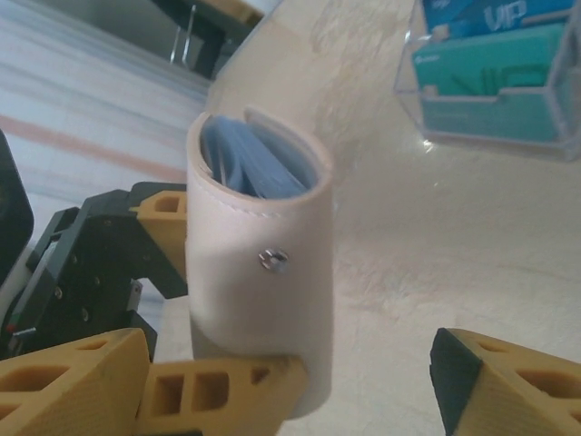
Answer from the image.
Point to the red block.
The camera can't see the red block from here.

Locate the tan holder and estimate the distance from the camera (centimetres).
259,273, 8.7 centimeters

